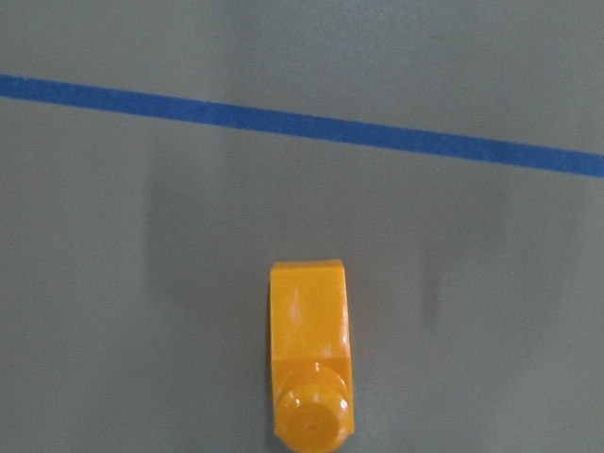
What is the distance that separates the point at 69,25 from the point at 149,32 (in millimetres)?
36

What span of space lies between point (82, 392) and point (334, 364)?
0.13m

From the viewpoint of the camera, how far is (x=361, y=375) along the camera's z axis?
0.21m

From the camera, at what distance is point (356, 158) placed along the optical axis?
0.20 meters

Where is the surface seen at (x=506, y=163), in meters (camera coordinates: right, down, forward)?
(0.092, -0.028, 0.197)

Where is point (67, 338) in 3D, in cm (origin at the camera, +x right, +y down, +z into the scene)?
(-11.2, 5.4, 20.7)

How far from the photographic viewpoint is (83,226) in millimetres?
202

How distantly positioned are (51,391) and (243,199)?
0.13m

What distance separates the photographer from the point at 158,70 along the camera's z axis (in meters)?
0.20

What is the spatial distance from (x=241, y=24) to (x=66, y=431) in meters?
0.21

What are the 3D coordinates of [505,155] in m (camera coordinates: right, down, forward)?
(0.091, -0.031, 0.196)

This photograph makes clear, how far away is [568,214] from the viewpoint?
0.20 metres

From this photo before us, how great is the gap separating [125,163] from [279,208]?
0.07 m

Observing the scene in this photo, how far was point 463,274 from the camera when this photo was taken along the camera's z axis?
0.20 meters

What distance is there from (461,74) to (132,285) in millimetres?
178

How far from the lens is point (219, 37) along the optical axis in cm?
19.3

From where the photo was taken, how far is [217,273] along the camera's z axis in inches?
7.99

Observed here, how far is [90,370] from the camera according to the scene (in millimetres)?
208
